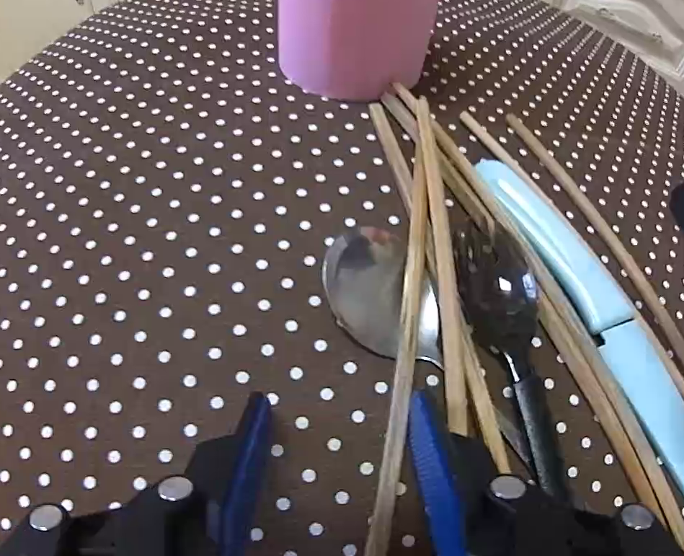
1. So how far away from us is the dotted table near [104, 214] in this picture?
Around 0.173 meters
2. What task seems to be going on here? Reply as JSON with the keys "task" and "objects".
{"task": "picking up utensils, possibly to put them in the pink container", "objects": ["chopsticks", "spoon", "dark fork-like utensil", "light blue long object", "pink container"]}
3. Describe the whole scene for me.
A brown tabletop with white dots holds a loose pile of wooden chopsticks, a metal spoon, a dark fork-like utensil and a light blue object with a long, narrow shape. A pink container stands behind them. The black and blue jaws of a gripper reach in from the bottom of the view.
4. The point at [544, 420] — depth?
Around 0.134 meters
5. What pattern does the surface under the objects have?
White polka dots on brown
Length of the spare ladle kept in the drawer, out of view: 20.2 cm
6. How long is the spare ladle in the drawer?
The spare ladle is 20.2 cm long.
